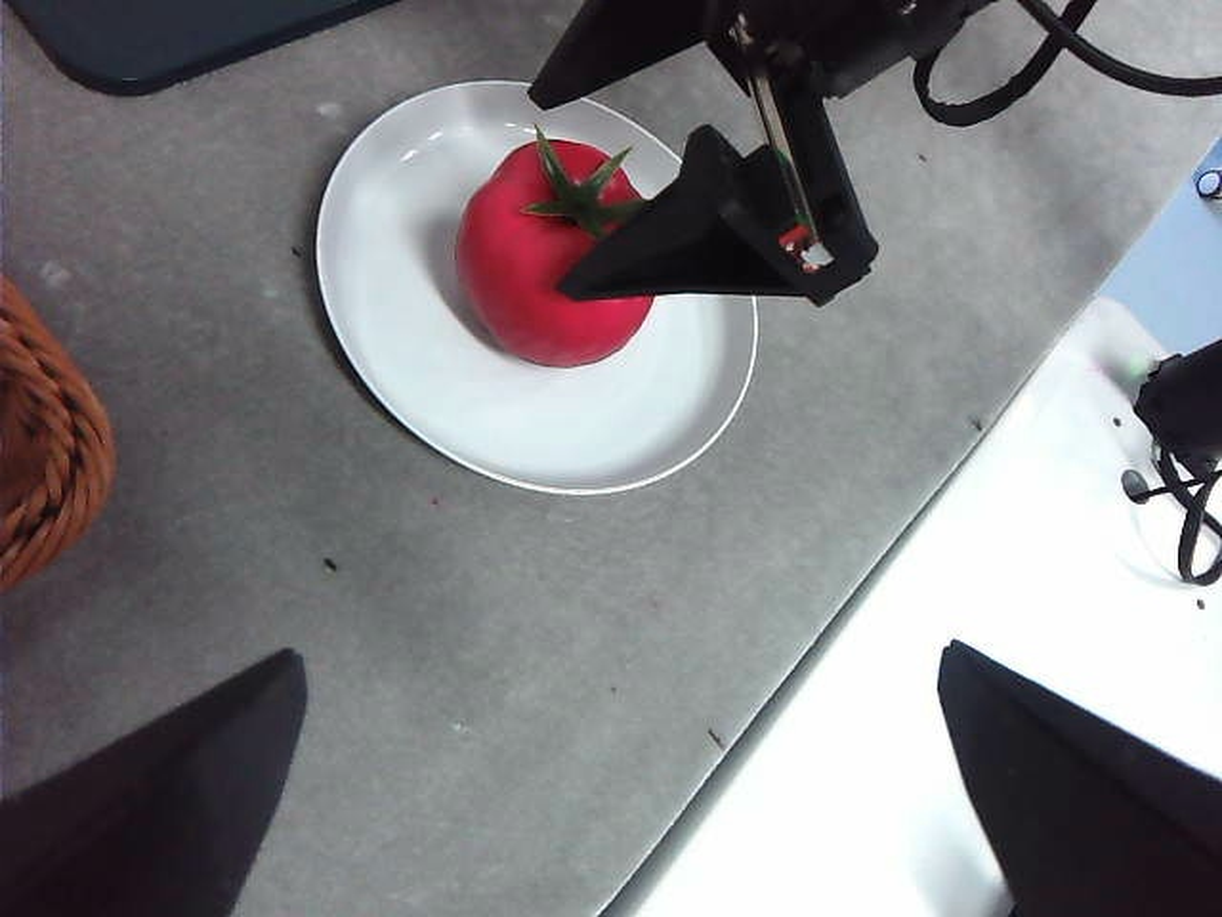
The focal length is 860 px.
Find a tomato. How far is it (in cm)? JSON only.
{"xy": [558, 195], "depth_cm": 31.5}
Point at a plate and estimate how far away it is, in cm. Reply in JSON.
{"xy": [613, 425], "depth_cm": 36.2}
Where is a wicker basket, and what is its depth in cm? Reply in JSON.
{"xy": [58, 444], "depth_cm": 22.6}
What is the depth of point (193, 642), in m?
0.281
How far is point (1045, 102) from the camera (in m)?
0.563
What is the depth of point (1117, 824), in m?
0.083
